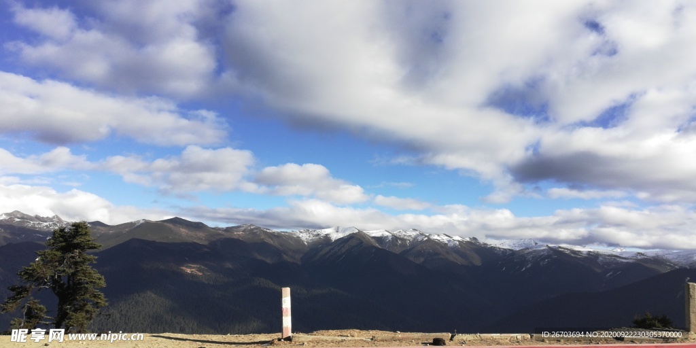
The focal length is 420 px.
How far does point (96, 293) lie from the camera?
28.6m

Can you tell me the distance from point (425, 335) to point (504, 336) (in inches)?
133

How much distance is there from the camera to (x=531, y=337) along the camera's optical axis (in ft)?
61.2

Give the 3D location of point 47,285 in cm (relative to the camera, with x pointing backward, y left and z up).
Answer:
(-2717, 1956, -723)

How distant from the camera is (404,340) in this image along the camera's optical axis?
17.7 meters

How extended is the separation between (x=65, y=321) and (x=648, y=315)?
47169 millimetres

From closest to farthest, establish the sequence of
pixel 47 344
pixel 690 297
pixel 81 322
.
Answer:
pixel 47 344, pixel 690 297, pixel 81 322

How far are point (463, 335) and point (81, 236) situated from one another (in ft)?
88.1

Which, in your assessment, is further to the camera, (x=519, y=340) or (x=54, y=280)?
(x=54, y=280)

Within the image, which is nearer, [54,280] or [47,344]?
[47,344]

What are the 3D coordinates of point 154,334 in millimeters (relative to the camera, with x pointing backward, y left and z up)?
(-21031, 9732, -8090)

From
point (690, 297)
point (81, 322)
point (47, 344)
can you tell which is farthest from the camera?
point (81, 322)

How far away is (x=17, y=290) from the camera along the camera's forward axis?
25859 mm

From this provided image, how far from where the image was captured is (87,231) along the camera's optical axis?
30375 millimetres

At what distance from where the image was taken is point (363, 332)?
2161 centimetres

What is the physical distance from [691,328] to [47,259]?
1444 inches

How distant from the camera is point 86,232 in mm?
30234

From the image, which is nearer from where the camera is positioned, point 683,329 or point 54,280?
point 683,329

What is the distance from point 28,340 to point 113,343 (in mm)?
4088

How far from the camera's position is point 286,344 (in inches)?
656

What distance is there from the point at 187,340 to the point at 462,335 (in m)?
12.5

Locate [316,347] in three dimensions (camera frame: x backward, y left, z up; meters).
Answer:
(-15.66, 1.18, -6.51)

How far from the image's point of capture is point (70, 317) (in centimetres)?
2702
